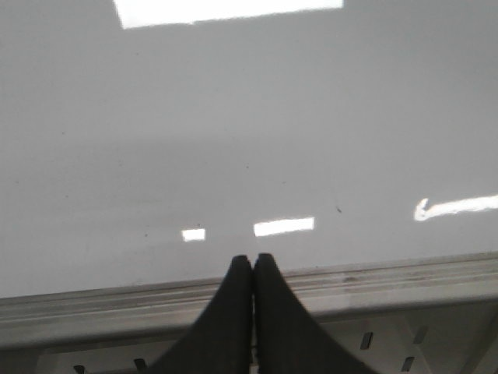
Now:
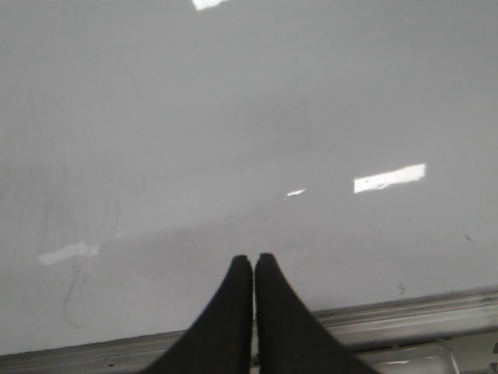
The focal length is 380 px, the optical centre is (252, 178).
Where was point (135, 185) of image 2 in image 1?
out of view
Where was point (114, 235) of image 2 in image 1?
out of view
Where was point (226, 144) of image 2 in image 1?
[87, 66]
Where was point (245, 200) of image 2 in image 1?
[99, 137]
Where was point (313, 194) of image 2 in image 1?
[183, 142]
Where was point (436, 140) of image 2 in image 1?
[320, 104]
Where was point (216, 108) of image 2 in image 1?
[81, 21]
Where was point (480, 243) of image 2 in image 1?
[350, 218]
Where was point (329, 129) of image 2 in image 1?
[212, 72]
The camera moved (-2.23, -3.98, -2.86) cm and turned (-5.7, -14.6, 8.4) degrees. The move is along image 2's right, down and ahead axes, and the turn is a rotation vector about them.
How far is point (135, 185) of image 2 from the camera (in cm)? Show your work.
Same point in image 1: out of view, so can't triangulate
Depth ≈ 21.5 cm
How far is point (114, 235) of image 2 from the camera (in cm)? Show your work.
Same point in image 1: out of view, so can't triangulate
Depth ≈ 21.8 cm
